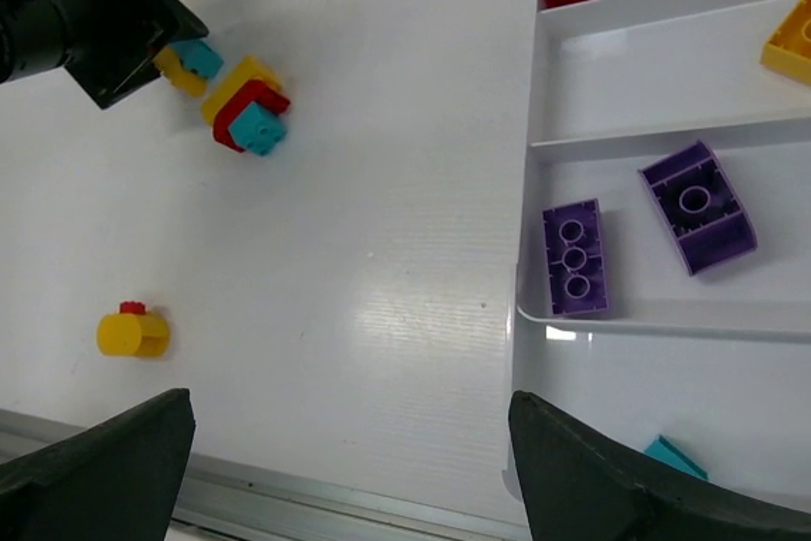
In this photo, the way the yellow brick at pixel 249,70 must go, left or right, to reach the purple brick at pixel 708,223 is right.
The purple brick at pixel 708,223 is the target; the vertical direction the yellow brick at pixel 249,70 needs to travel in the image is down.
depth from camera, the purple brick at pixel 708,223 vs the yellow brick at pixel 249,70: closer
